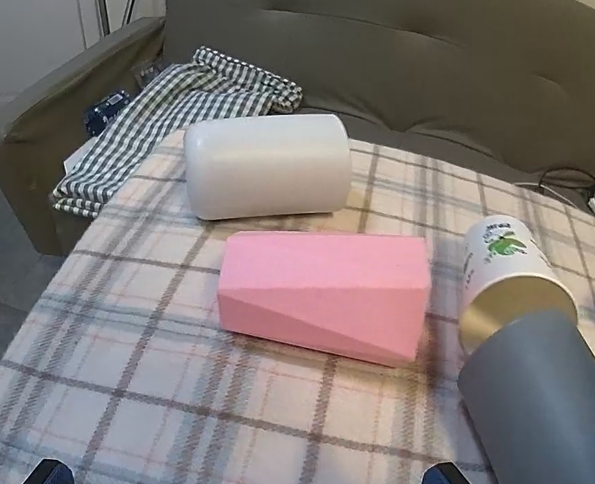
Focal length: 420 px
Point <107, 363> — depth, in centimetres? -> Approximately 19.9 centimetres.
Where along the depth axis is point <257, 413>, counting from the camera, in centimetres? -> Approximately 18.8 centimetres.
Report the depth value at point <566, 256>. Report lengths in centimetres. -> Approximately 32.6 centimetres.
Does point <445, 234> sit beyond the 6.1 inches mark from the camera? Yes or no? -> Yes.
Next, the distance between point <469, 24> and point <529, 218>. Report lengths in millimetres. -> Approximately 633 millimetres.
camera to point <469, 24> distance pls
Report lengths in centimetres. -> Approximately 77.3 centimetres.
